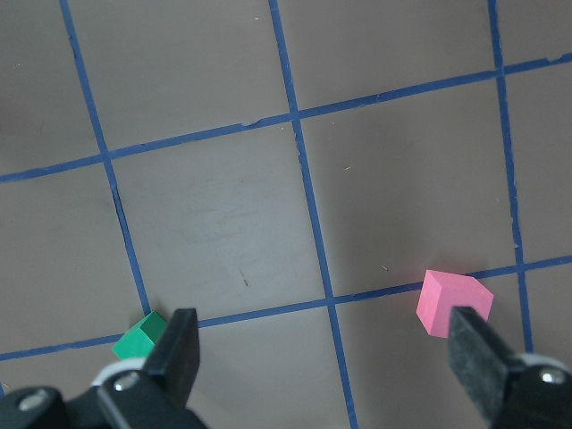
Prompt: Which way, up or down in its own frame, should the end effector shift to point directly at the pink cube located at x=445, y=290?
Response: down

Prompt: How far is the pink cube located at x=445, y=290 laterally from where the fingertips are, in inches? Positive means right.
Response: +5.9

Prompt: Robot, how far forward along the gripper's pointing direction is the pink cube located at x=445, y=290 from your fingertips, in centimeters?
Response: 28.7

